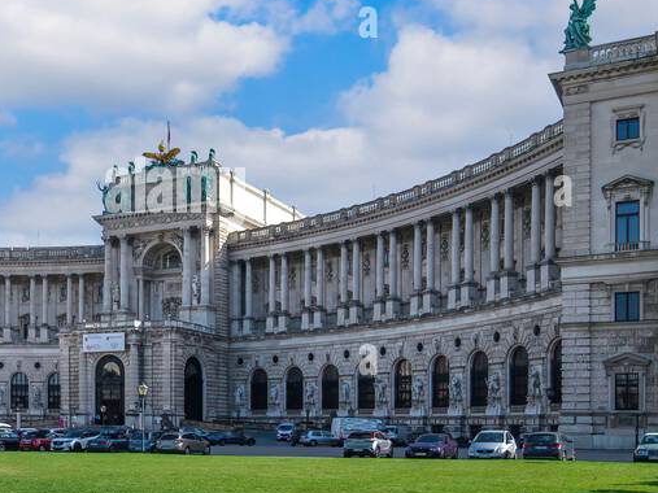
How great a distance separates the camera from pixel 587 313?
222 ft

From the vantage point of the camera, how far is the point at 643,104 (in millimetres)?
67815

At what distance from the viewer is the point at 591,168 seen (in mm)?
68962

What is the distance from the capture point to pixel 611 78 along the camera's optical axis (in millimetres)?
68565

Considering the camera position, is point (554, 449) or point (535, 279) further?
point (535, 279)

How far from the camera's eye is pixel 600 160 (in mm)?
68905

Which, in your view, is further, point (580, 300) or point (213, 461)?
point (580, 300)

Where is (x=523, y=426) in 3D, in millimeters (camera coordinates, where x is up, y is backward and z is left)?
(-12191, -80208, -12961)

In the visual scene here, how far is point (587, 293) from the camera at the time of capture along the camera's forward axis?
67.8 metres

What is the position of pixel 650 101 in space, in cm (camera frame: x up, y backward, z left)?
(813, -6768, -1785)

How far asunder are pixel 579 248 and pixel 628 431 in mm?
10642

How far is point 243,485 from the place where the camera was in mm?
30805

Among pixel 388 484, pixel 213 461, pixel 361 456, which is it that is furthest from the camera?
pixel 361 456

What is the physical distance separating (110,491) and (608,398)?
43.4m

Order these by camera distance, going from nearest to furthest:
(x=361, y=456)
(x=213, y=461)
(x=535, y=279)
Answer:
(x=213, y=461)
(x=361, y=456)
(x=535, y=279)

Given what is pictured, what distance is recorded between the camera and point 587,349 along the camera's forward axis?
221 ft

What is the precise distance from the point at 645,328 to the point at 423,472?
101 feet

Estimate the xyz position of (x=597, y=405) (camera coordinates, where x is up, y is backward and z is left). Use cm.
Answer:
(-885, -6637, -1471)

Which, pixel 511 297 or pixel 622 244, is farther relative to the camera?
pixel 511 297

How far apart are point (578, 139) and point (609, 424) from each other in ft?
54.2

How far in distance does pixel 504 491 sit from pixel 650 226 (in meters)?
39.9

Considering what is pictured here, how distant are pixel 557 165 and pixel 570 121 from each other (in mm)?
7523

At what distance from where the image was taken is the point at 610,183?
68.1 m
